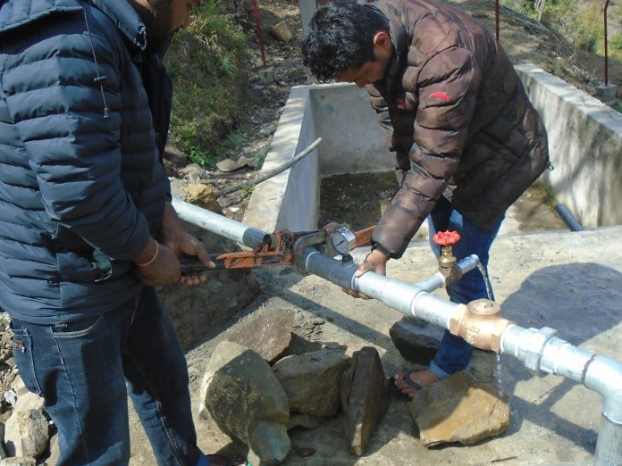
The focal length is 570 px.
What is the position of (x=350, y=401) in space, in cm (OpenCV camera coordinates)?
(16, 69, 234)

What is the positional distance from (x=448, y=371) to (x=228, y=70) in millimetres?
5520

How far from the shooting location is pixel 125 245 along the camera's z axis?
1489 millimetres

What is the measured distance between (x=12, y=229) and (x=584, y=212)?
5596 millimetres

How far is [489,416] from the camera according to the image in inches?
89.3

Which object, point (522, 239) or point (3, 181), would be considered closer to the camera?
point (3, 181)

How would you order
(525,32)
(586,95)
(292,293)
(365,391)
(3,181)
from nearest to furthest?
(3,181), (365,391), (292,293), (586,95), (525,32)

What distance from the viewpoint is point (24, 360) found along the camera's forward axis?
1.60 metres

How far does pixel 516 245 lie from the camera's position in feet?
12.0

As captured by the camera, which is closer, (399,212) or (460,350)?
(399,212)

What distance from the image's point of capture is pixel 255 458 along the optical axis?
224 cm

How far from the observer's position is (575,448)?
7.37 feet

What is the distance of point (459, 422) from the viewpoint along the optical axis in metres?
2.26

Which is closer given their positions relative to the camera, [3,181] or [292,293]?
[3,181]

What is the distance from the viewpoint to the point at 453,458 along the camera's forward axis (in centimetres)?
225

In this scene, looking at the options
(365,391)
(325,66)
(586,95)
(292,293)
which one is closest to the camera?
(325,66)

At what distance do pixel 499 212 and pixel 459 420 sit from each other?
2.76 ft

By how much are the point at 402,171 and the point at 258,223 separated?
1.40 meters

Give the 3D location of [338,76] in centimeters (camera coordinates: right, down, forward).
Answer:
(10, -54, 199)

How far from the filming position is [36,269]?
4.99 feet

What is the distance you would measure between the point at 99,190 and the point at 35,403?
1676mm

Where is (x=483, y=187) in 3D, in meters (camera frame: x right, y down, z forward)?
(0.68, -0.18, 2.25)

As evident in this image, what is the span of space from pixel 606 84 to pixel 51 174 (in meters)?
8.12
